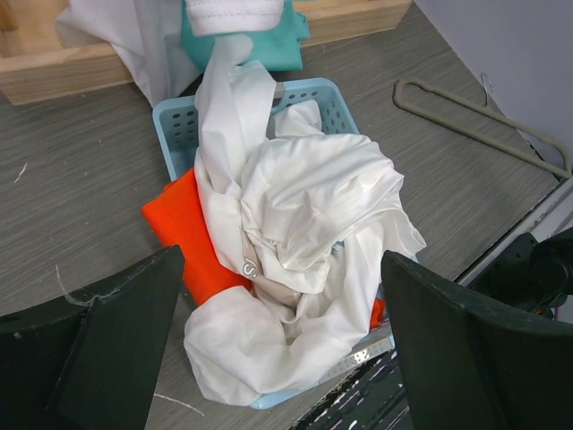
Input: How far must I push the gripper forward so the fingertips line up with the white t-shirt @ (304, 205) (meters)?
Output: about 0.100 m
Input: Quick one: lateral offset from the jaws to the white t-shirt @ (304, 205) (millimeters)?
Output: 16 mm to the right
